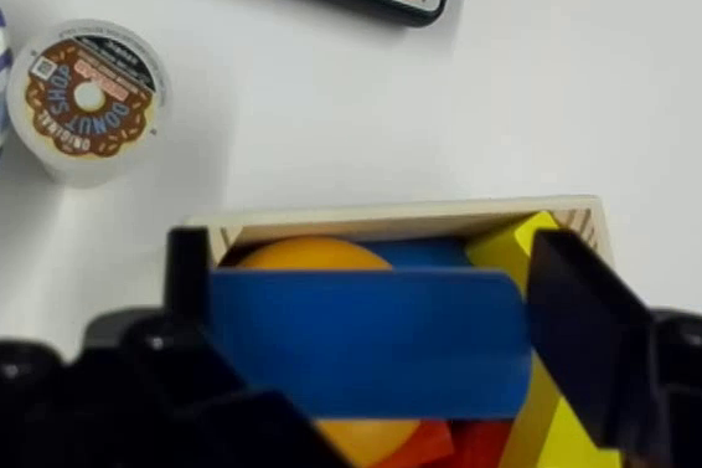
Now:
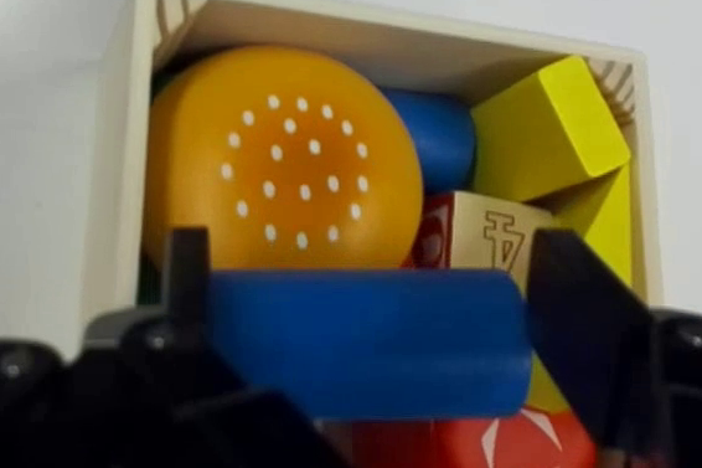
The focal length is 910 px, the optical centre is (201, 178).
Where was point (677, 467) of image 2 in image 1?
on the gripper
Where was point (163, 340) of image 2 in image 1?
on the gripper
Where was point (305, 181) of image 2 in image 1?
hidden
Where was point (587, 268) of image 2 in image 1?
on the gripper
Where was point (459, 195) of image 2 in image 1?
hidden
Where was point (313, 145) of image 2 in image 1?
hidden
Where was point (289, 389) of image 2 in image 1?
on the gripper
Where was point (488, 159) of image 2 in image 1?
hidden
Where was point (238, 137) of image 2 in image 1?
hidden
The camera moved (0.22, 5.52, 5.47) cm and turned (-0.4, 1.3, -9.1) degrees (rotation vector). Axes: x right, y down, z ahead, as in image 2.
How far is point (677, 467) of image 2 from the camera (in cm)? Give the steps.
Match in image 1: it moves with the camera, so can't triangulate
Estimated depth ≈ 9.0 cm
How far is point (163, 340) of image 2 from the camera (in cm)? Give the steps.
Match in image 1: it moves with the camera, so can't triangulate
Estimated depth ≈ 12.1 cm
